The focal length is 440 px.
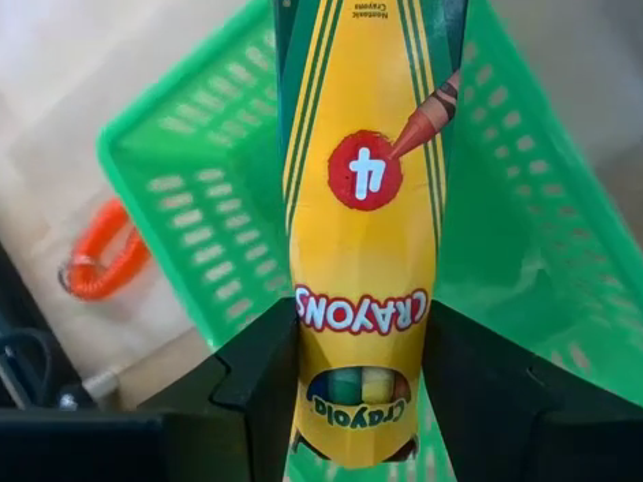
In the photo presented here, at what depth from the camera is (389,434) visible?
9.2cm

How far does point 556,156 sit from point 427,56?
4.7cm

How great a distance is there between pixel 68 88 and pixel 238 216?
109 mm

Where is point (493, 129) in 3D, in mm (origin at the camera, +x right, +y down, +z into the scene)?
(53, -35, 138)

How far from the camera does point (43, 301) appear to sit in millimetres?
233

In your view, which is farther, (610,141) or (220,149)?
(220,149)

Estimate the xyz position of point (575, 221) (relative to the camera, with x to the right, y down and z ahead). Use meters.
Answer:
(0.065, -0.005, 0.114)

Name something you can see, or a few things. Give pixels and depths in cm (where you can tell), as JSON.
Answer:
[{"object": "green basket", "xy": [530, 227], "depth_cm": 15.5}, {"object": "yellow crayon packet", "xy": [359, 242], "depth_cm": 8.3}, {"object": "orange coiled band", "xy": [96, 265]}]

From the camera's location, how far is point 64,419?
0.035 meters

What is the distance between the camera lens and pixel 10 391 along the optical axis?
0.740 ft

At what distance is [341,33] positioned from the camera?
7.6cm

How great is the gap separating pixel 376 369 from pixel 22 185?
0.218 m

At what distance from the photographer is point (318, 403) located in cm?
9.2

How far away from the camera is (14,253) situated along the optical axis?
232 mm

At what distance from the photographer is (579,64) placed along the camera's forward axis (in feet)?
0.476

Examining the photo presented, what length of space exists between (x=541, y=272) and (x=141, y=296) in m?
0.176

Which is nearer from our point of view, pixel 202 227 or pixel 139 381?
pixel 202 227

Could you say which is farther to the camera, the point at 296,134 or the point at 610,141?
the point at 610,141
